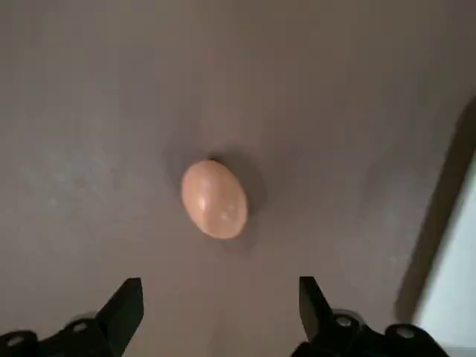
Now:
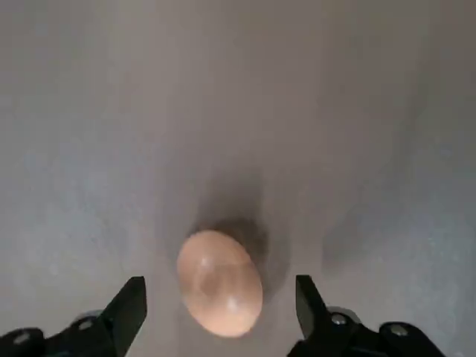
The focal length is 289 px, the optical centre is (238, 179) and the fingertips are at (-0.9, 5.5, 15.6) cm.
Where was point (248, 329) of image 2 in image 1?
[236, 233]
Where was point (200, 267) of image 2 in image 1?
[200, 191]
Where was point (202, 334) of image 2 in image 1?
[201, 238]
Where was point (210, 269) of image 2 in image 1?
[208, 193]
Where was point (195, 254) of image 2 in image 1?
[196, 182]
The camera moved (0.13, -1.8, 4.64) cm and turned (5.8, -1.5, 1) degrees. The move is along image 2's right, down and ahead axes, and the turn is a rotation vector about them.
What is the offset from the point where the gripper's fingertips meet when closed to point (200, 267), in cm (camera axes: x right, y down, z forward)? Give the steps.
Match in image 1: (200, 191)
Lens distortion: small
Without the rotation = (200, 191) rotated by (-5.8, 1.5, -1) degrees = (208, 221)
Parallax in y = 221 − 267 = -46 px
Pixels from centre = 221 − 179 = 42 px
Depth = (focal length × move down − pixels from centre × move ahead) ÷ parallax = (289 × (-1.8) − 42 × 4.64) ÷ (-46) = (-520.2 − 194.88) ÷ (-46) = -715.08 ÷ (-46) = 15.5 cm
Right of the camera = (x − centre x) × depth ÷ focal length = (200 − 238) × 15.5 ÷ 289 = -2.0 cm
Down from the camera = (y − centre y) × depth ÷ focal length = (267 − 179) × 15.5 ÷ 289 = 4.7 cm
From the fingertips = (right, down, depth) − fingertips = (-2.0, 4.7, 15.5) − (-0.9, 5.5, 15.6) = (-1.1, -0.8, -0.1) cm
Between the fingers? yes
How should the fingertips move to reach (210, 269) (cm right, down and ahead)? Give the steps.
Match in image 1: (208, 193)
Lens distortion: small
Without the rotation = (208, 193) rotated by (-5.8, 1.5, -1) degrees = (216, 223)
Parallax in y = 223 − 269 = -46 px
Pixels from centre = 223 − 179 = 44 px
Depth = (focal length × move down − pixels from centre × move ahead) ÷ parallax = (289 × (-1.8) − 44 × 4.64) ÷ (-46) = (-520.2 − 204.16) ÷ (-46) = -724.36 ÷ (-46) = 15.7 cm
Right of the camera = (x − centre x) × depth ÷ focal length = (210 − 238) × 15.7 ÷ 289 = -1.5 cm
Down from the camera = (y − centre y) × depth ÷ focal length = (269 − 179) × 15.7 ÷ 289 = 4.9 cm
From the fingertips = (right, down, depth) − fingertips = (-1.5, 4.9, 15.7) − (-0.9, 5.5, 15.6) = (-0.6, -0.6, 0.1) cm
Between the fingers? yes
